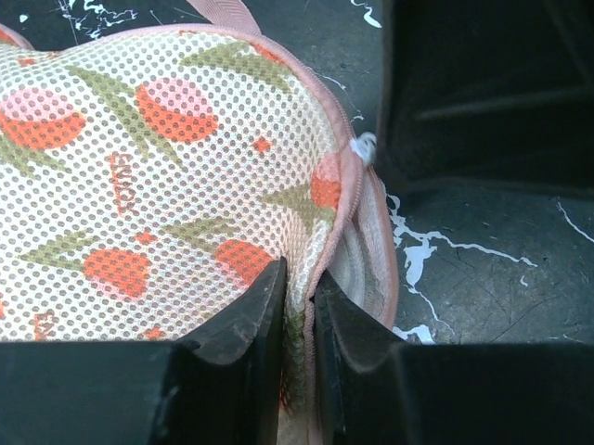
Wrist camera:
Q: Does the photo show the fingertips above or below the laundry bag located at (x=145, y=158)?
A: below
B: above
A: A: below
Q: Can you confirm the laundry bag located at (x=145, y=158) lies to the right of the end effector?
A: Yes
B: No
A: B: No
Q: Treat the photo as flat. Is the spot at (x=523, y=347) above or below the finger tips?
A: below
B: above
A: A: below
